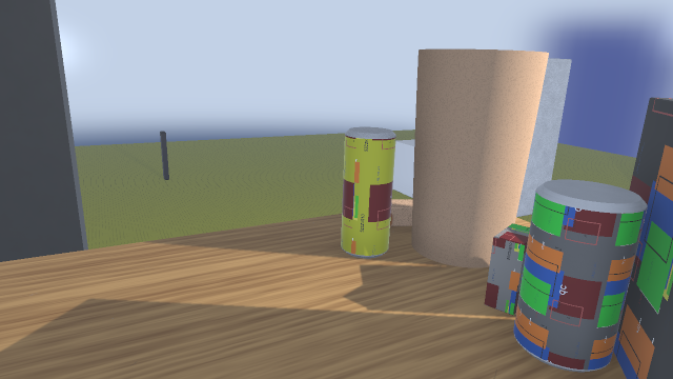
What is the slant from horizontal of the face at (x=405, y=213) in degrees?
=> ~87 degrees
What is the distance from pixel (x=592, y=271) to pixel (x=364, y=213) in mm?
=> ~221 millimeters
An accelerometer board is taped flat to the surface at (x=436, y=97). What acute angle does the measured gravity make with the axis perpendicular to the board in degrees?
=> ~88 degrees
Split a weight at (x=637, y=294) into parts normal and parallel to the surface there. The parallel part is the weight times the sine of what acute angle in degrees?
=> ~90 degrees
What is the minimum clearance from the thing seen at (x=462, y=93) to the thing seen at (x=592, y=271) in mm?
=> ~94 millimeters
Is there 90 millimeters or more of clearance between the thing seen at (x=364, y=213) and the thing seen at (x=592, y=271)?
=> yep
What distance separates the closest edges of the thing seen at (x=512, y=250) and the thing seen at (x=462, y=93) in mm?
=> ~38 millimeters
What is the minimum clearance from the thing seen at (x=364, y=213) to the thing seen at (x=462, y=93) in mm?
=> ~24 millimeters
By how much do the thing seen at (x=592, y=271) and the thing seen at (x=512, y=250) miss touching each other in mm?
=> ~11 millimeters
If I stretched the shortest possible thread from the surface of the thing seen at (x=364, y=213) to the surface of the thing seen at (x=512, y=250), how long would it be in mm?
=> ~121 millimeters
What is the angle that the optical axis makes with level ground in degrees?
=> ~16 degrees
